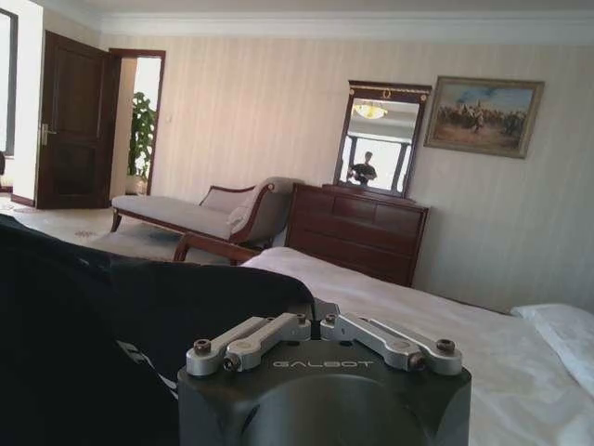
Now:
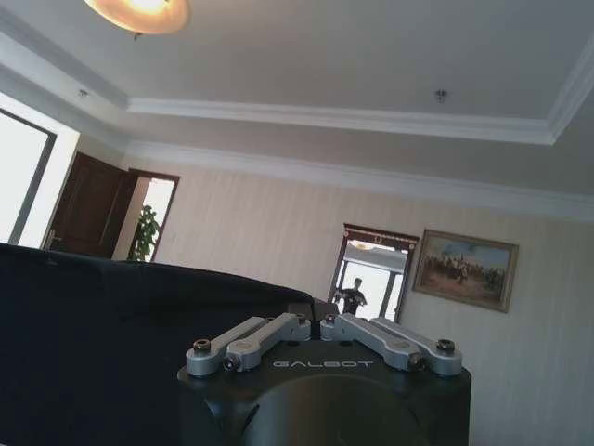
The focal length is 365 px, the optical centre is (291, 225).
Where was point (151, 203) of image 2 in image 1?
[143, 90]
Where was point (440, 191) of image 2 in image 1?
[457, 29]
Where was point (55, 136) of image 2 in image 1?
[16, 16]
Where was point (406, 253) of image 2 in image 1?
[417, 105]
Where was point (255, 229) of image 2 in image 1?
[254, 100]
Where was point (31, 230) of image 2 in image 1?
[22, 126]
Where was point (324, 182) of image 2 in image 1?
[324, 36]
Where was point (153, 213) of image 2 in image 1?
[147, 100]
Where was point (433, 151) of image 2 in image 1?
out of view
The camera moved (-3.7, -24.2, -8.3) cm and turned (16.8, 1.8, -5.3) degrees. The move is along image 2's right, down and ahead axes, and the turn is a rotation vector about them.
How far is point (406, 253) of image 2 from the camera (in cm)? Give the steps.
Match in image 1: (417, 105)
Lens distortion: small
Corrected for the turn = (417, 105) rotated by (-16.8, -1.8, 5.3) degrees = (404, 227)
Disparity in y = 227 - 253 = -26 px
Pixels from centre = 227 - 225 = 2 px
Depth = (focal length × move down - pixels from centre × move ahead) / disparity = (365 × (-24.2) - 2 × (-8.3)) / (-26) = (-8833 - (-16.6)) / (-26) = -8816.4 / (-26) = 339.1 cm
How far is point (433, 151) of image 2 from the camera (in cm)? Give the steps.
Match in image 1: out of view, so can't triangulate
Depth by eye ≈ 290.8 cm
